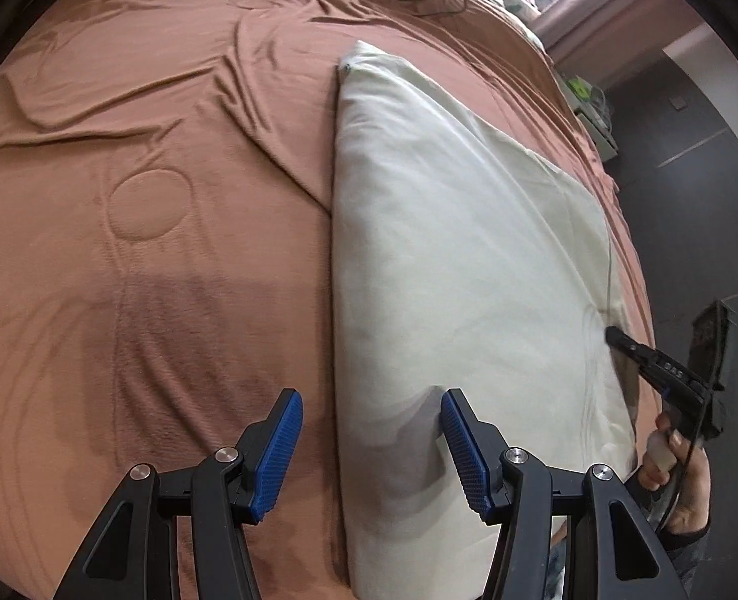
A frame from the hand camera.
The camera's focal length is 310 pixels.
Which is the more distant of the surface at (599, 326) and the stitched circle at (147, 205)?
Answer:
The surface at (599, 326)
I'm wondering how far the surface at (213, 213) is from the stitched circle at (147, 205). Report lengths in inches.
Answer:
1.7 in
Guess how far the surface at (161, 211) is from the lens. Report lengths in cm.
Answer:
14.1 cm
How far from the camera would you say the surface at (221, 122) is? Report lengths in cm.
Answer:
17.4 cm
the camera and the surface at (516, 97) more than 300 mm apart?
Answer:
Yes
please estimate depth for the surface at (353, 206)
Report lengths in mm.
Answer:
156 mm
